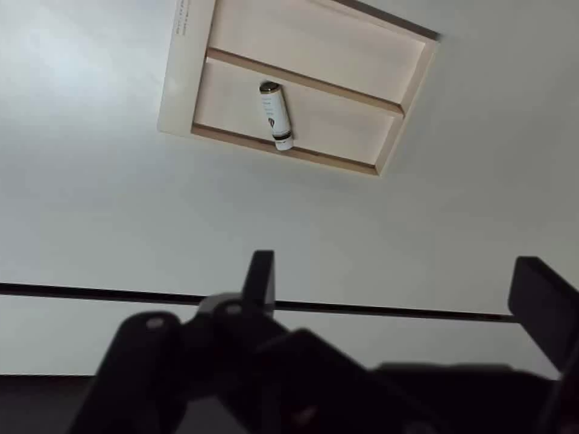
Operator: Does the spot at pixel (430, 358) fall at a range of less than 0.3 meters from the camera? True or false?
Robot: false
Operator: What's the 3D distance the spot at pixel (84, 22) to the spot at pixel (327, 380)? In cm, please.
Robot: approx. 33.1 centimeters
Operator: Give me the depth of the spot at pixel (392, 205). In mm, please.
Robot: approx. 444 millimeters
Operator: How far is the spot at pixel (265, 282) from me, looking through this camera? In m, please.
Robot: approx. 0.133 meters
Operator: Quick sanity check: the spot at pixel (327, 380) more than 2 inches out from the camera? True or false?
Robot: true
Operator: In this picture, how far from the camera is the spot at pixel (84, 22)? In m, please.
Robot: approx. 0.323 meters
